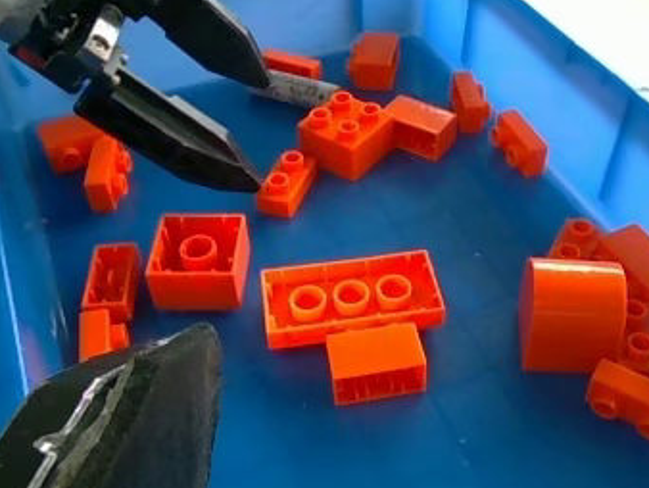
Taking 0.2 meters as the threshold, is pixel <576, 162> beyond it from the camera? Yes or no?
yes
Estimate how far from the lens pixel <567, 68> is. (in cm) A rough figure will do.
Estimated at 30 centimeters.
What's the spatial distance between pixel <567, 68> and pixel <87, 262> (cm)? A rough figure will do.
About 20 centimeters apart.
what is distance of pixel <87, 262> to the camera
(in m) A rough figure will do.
0.29 meters, roughly.
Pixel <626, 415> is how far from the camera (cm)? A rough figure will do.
Around 23 centimeters.
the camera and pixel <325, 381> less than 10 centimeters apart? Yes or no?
no
